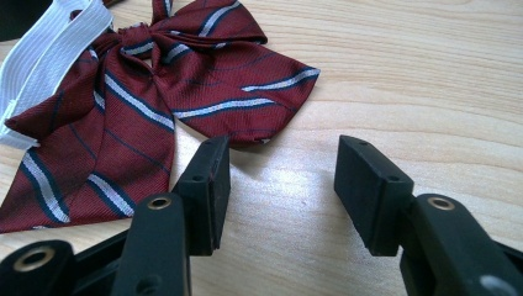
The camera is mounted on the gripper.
Please work out how wide the knot is. Report lengths in centimeters. -> about 1.4 cm
I need to know which of the white elastic strap and the knot is farther from the camera. -> the knot
